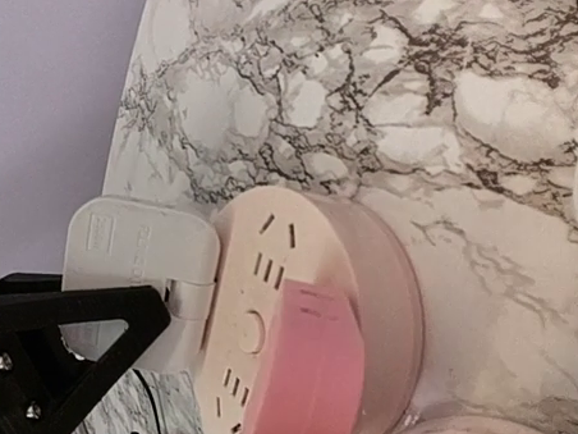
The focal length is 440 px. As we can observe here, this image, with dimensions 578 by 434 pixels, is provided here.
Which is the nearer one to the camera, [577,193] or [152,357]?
[577,193]

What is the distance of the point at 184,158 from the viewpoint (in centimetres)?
27.1

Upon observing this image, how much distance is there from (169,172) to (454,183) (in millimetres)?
210

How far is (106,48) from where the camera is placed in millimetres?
458

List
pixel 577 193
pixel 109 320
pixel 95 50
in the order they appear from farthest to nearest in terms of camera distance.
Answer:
pixel 95 50 > pixel 109 320 > pixel 577 193

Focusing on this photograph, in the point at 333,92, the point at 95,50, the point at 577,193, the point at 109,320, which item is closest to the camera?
the point at 577,193

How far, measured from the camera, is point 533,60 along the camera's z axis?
0.351ft

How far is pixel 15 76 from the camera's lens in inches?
15.91

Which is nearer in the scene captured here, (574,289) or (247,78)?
(574,289)

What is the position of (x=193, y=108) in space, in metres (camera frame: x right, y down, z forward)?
(-0.059, -0.070, 0.270)

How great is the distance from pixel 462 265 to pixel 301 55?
118mm

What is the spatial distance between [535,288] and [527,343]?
0.014 m

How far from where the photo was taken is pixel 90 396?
0.139m

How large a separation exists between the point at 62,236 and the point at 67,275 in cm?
37.4

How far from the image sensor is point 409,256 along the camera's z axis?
0.136 m

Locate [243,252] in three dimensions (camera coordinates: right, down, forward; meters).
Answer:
(-0.015, 0.012, 0.141)

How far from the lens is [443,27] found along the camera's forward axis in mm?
132

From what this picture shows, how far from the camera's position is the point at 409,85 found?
141 mm

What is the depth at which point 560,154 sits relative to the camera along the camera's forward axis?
0.329ft

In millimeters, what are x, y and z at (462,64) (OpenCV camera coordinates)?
(55, -47, 126)

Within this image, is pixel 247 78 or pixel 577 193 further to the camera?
pixel 247 78

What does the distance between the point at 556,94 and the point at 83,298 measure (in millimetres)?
161
